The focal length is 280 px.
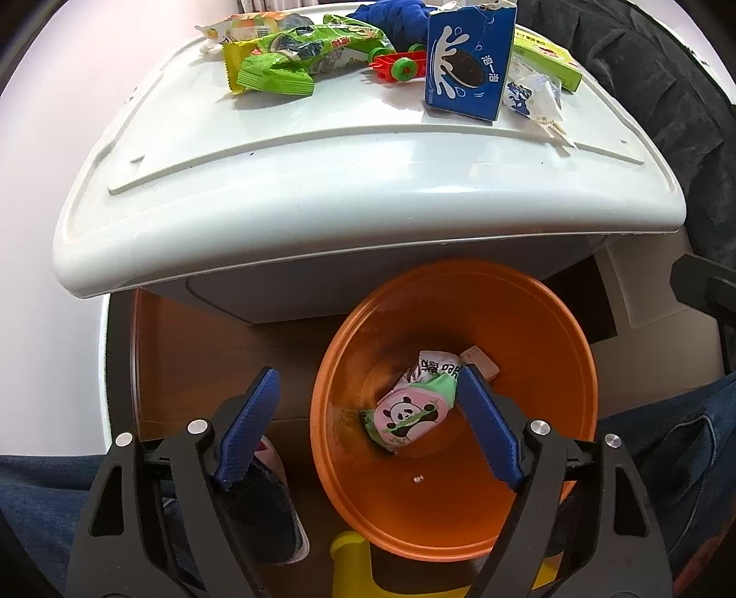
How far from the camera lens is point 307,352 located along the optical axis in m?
0.455

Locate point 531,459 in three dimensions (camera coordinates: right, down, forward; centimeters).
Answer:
(4.5, 4.5, 6.0)

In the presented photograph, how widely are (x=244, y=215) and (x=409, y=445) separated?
38.5 cm

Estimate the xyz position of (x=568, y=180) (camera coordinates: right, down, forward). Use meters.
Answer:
(0.125, -0.075, 0.134)

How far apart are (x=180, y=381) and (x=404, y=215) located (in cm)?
52.3

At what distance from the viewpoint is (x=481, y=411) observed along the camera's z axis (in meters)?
0.088

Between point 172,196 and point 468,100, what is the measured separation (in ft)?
0.620

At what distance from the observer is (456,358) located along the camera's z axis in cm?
34.6

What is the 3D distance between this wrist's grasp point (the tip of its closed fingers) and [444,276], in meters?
0.112

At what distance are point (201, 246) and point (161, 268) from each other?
0.031 m

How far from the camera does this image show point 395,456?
372 millimetres

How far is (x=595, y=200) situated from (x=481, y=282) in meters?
0.118

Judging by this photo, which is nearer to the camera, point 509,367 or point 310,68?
point 310,68

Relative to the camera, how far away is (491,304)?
0.258 m

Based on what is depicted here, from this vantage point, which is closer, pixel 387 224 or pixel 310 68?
pixel 387 224

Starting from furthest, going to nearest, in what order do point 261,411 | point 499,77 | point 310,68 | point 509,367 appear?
point 509,367 → point 310,68 → point 499,77 → point 261,411

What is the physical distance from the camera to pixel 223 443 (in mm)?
66

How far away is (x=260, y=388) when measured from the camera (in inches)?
3.66

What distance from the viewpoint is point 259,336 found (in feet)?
1.513

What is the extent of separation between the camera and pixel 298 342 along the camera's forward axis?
46.0 centimetres

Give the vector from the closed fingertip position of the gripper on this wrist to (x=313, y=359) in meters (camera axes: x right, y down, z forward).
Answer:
(-0.094, 0.064, 0.321)

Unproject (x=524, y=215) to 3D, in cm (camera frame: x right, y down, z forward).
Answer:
(8.2, -4.4, 13.0)

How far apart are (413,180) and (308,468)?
1.457 ft

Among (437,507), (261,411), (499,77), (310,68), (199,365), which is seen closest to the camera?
(261,411)

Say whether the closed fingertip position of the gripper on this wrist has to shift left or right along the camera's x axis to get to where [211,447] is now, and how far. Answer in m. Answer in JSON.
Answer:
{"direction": "left", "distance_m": 0.046}

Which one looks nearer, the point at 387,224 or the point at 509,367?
the point at 387,224

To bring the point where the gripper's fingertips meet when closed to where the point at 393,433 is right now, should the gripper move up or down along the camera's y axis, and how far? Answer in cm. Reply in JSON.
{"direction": "down", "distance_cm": 14.3}
